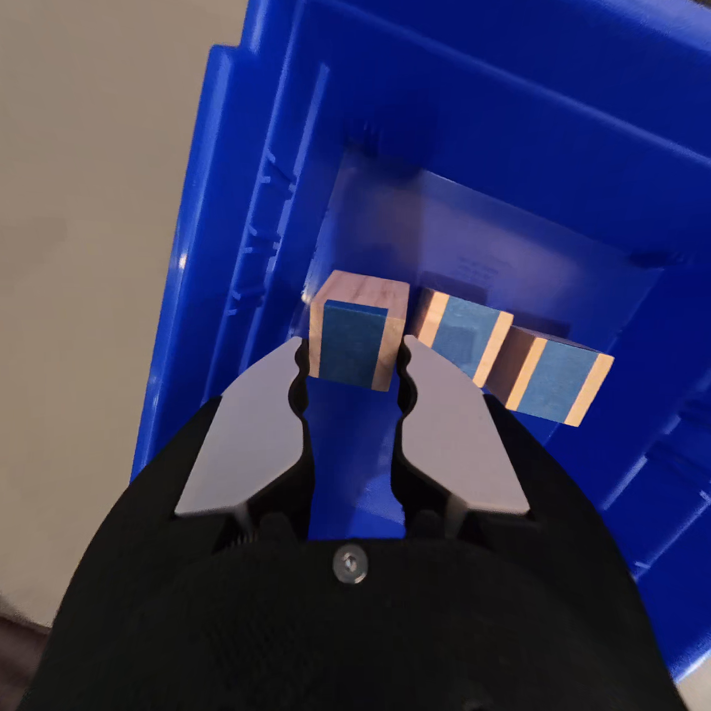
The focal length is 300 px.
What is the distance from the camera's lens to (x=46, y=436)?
22.9cm

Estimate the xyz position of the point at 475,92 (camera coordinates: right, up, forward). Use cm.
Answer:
(3.8, 8.3, 9.4)

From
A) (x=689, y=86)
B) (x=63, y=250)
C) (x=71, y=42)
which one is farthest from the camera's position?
(x=63, y=250)

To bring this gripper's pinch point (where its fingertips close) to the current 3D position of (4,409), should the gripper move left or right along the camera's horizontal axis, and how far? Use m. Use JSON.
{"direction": "left", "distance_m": 0.262}

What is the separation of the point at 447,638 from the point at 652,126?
0.130 metres

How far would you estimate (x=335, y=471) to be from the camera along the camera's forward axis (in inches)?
8.51

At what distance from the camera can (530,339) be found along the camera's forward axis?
5.67 inches

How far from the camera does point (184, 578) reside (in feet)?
0.159

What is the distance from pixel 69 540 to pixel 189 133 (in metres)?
0.339

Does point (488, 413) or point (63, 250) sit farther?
point (63, 250)

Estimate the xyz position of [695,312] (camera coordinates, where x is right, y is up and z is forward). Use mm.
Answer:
(161, 20, 141)

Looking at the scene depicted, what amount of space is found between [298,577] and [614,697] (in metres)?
0.044

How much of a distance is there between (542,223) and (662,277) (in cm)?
7.1

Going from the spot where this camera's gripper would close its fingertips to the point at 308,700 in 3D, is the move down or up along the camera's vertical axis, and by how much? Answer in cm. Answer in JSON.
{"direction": "down", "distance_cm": 4.9}

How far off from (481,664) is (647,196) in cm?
15.2

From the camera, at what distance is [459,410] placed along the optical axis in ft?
0.287

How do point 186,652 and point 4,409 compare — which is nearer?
point 186,652

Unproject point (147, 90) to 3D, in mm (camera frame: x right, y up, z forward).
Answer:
(-110, 140, 158)

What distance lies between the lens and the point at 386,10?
0.255 ft

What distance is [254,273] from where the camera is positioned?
11.8 centimetres

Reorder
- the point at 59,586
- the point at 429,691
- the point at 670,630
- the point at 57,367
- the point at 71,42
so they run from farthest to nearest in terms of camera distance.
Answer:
the point at 59,586 > the point at 57,367 > the point at 71,42 > the point at 670,630 > the point at 429,691

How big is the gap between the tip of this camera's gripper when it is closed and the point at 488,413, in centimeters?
7.5

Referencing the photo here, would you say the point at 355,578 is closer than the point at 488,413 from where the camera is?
Yes

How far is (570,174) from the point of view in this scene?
0.378 feet

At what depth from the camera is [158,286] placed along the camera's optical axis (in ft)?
0.619

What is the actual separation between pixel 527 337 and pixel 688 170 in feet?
0.246

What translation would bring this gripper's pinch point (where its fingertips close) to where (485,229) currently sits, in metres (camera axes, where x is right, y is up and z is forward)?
(0.072, 0.063, 0.017)
